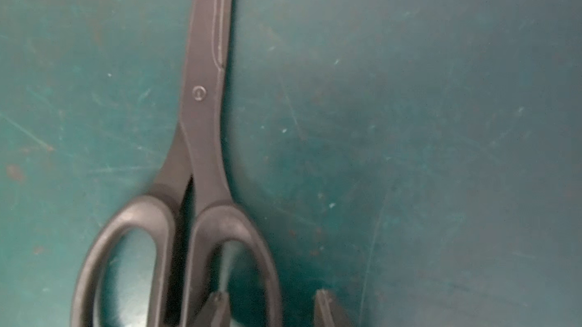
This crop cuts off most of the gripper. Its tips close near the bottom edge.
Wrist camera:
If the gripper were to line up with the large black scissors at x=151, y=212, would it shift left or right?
Left
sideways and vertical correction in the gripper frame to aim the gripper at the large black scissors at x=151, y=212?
36 millimetres to the left and 32 millimetres up
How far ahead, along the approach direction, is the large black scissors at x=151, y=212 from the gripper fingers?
Approx. 11 millimetres
